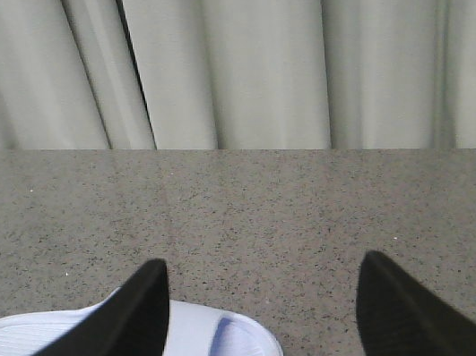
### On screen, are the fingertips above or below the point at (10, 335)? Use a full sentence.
The fingertips appear above the point at (10, 335) in the picture.

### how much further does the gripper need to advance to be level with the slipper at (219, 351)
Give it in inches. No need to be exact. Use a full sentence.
In the pointing direction, the distance still to close between the jaws and the slipper at (219, 351) is 6 in.

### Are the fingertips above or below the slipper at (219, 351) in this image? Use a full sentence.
In the image, the fingertips are above the slipper at (219, 351).

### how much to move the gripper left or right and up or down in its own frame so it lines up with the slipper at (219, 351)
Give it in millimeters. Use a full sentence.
To center the slipper at (219, 351) on the tool axis, the gripper moves 31 mm left and 159 mm down.

